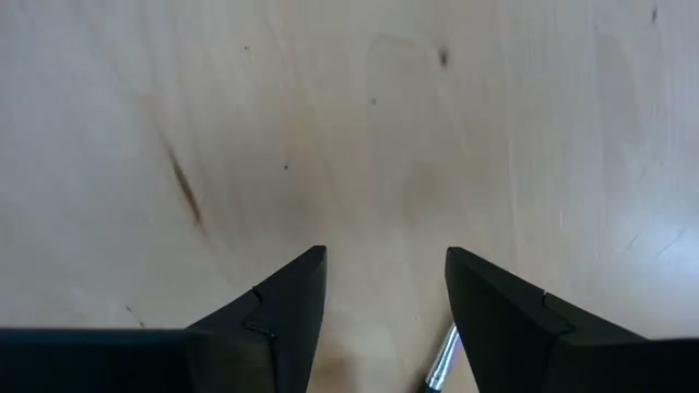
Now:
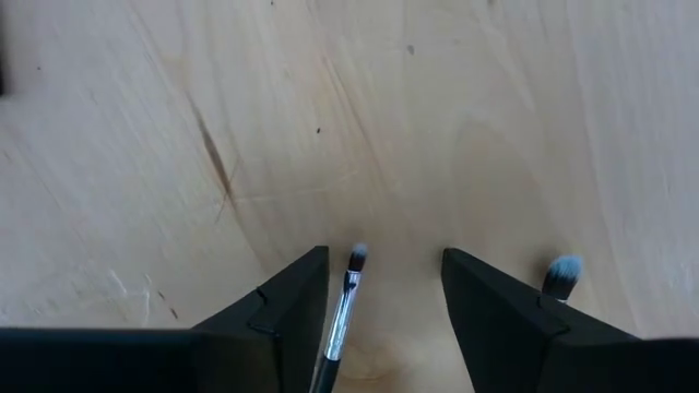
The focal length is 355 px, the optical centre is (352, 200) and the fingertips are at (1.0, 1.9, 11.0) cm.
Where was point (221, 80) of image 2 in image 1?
[192, 116]
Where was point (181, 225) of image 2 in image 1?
[153, 249]
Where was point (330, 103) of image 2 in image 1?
[299, 144]
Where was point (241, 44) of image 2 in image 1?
[215, 85]
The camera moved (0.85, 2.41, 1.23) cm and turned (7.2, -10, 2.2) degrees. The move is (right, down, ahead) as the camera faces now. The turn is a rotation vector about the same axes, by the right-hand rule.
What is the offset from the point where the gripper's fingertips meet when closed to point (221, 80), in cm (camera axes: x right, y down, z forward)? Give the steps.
In image 1: (192, 116)
Lens distortion: small
With the camera's turn undone = (192, 116) rotated by (-7.2, 10, -2.2) degrees = (262, 170)
Disparity in y = 170 - 80 = 90 px
Pixels from centre = 170 - 200 = -30 px
Depth = (focal length * move down - pixels from centre * move ahead) / disparity = (355 * 2.41 - (-30) * 1.23) / 90 = (855.55 - (-36.9)) / 90 = 892.45 / 90 = 9.9 cm
Right of the camera = (x - centre x) * depth / focal length = (221 - 352) * 9.9 / 355 = -3.7 cm
Down from the camera = (y - centre y) * depth / focal length = (80 - 200) * 9.9 / 355 = -3.3 cm
From the fingertips = (right, down, depth) - fingertips = (-3.7, -3.3, 9.9) - (1.0, 1.9, 11.0) = (-4.7, -5.2, -1.1) cm
If I closed now, would that point be between the fingertips? no
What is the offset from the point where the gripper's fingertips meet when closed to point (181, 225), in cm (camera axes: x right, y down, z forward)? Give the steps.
In image 1: (153, 249)
Lens distortion: small
With the camera's turn undone = (153, 249) rotated by (-7.2, 10, -2.2) degrees = (227, 296)
Disparity in y = 296 - 225 = 71 px
Pixels from centre = 296 - 200 = 96 px
Depth = (focal length * move down - pixels from centre * move ahead) / disparity = (355 * 2.41 - 96 * 1.23) / 71 = (855.55 - 118.08) / 71 = 737.47 / 71 = 10.4 cm
Right of the camera = (x - centre x) * depth / focal length = (181 - 352) * 10.4 / 355 = -5.0 cm
Down from the camera = (y - centre y) * depth / focal length = (225 - 200) * 10.4 / 355 = 0.7 cm
From the fingertips = (right, down, depth) - fingertips = (-5.0, 0.7, 10.4) - (1.0, 1.9, 11.0) = (-6.0, -1.2, -0.6) cm
If I closed now, would that point be between the fingertips? no
